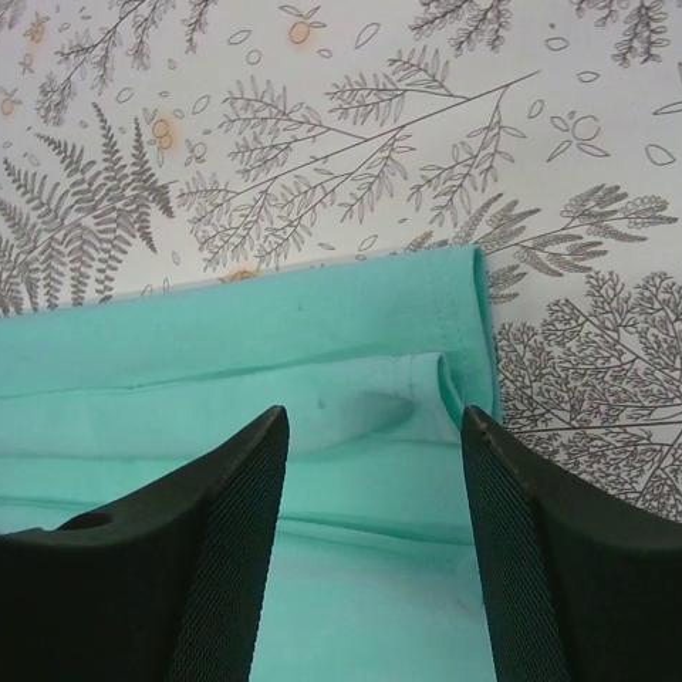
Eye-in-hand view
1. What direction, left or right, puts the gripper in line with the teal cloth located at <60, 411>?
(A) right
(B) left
B
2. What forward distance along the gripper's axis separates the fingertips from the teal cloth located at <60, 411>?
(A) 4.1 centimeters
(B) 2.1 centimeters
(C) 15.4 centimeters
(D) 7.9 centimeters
D
